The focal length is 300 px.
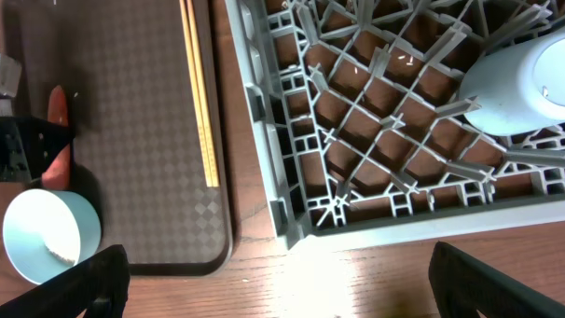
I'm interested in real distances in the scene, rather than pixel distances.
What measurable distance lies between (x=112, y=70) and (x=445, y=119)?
1.297 feet

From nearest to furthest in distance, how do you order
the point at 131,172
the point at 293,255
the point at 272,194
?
1. the point at 272,194
2. the point at 293,255
3. the point at 131,172

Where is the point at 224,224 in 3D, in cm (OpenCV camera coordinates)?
(-6.9, 7.8, 36.0)

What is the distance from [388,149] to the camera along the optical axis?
31.5cm

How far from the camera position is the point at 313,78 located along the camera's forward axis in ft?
0.817

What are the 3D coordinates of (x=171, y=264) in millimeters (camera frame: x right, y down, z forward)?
(-141, 133, 380)

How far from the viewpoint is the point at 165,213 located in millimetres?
378

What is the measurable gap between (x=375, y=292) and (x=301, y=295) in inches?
3.25

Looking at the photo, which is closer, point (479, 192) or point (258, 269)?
point (479, 192)

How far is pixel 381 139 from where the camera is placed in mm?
315

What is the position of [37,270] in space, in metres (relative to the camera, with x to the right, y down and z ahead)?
(-0.318, 0.146, 0.388)

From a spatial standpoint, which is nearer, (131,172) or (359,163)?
(359,163)

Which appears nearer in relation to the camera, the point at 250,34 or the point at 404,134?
the point at 250,34

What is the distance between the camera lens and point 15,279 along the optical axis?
44.3cm

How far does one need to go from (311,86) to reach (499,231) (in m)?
0.240

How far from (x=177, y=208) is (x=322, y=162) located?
189 millimetres

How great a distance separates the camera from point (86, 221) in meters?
0.371

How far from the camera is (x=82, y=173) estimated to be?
0.402 meters

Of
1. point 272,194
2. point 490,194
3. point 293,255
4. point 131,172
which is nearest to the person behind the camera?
point 272,194

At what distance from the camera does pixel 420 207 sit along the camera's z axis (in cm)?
30.4

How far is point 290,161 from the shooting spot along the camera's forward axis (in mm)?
322

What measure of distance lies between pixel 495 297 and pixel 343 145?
260 mm

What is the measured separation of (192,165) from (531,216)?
1.141ft
